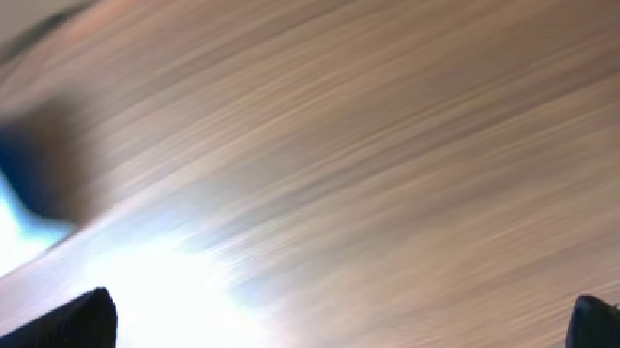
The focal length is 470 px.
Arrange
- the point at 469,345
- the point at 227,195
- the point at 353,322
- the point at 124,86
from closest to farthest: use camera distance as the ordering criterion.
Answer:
the point at 469,345, the point at 353,322, the point at 227,195, the point at 124,86

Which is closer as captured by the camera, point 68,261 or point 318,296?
point 318,296

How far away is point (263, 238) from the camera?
1.170 ft

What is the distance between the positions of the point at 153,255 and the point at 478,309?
24.7 centimetres

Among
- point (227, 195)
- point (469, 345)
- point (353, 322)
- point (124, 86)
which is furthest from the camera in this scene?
point (124, 86)

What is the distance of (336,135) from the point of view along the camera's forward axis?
0.34m

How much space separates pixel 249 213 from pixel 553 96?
0.23m

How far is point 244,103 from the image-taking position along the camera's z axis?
0.36 metres

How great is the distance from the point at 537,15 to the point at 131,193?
0.33 metres

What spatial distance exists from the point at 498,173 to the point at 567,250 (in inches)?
2.53

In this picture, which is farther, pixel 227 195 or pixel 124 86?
pixel 124 86

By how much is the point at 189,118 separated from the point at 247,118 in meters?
0.05

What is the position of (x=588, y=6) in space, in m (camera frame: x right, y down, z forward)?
(0.184, -0.110, 0.291)

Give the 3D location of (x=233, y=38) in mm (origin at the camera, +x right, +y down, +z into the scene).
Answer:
(-60, -106, 366)

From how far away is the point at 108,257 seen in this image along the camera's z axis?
397 millimetres

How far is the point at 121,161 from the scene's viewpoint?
1.295 ft

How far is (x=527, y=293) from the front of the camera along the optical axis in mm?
301

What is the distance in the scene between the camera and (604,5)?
288mm

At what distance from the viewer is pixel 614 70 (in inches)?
11.27

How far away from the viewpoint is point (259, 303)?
1.170ft

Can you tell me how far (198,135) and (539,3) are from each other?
0.27 m

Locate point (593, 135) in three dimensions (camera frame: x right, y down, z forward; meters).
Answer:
(0.182, -0.024, 0.290)

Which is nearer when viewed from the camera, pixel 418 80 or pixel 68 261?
pixel 418 80
